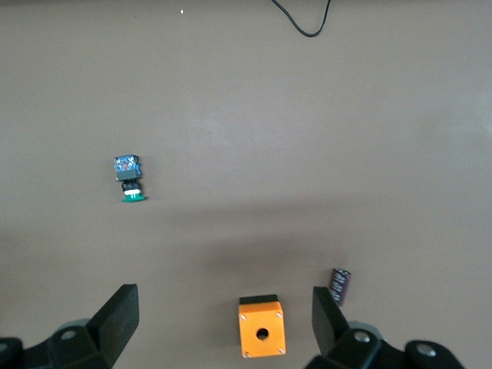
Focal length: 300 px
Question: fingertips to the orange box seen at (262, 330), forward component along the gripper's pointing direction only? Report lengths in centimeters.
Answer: 31.9 cm.

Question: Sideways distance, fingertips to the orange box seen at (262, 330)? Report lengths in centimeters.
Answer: Right by 3.9 cm.

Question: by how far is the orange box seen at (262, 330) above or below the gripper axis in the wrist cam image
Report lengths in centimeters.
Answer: Down by 22.7 cm.

